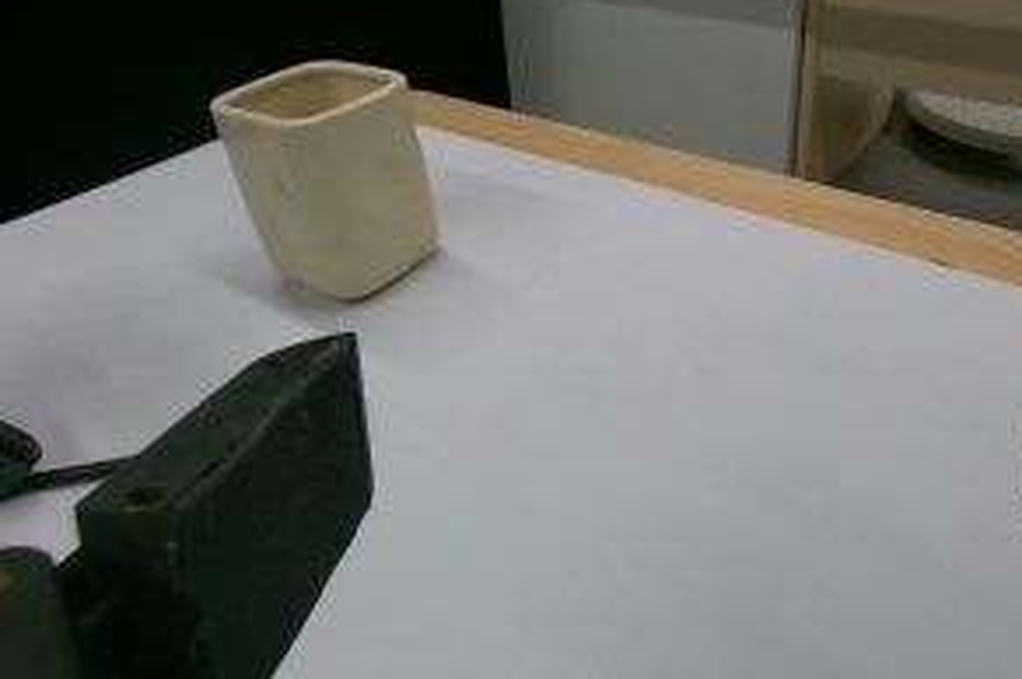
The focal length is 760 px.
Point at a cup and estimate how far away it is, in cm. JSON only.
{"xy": [316, 134], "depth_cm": 35.9}
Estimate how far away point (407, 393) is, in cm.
35.9
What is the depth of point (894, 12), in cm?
134.7
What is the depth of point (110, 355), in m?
0.396
